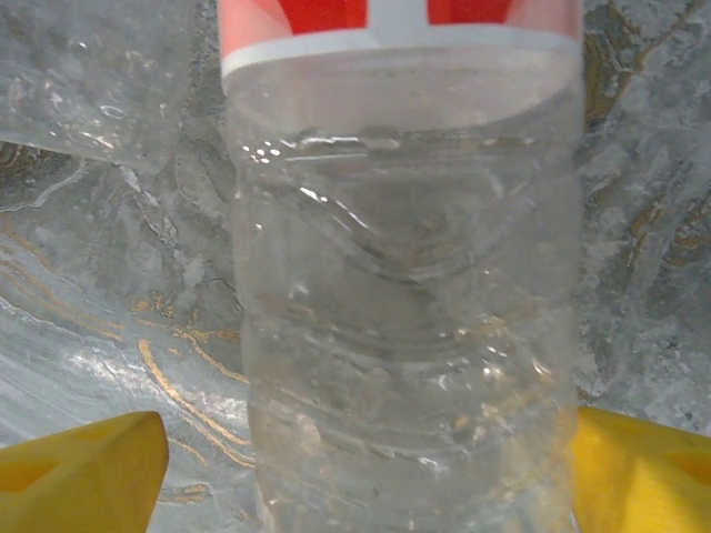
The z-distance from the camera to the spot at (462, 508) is 130 millimetres.
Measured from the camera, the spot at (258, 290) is 125 millimetres away.
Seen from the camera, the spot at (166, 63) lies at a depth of 118 millimetres.
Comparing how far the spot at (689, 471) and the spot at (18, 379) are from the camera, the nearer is the spot at (689, 471).
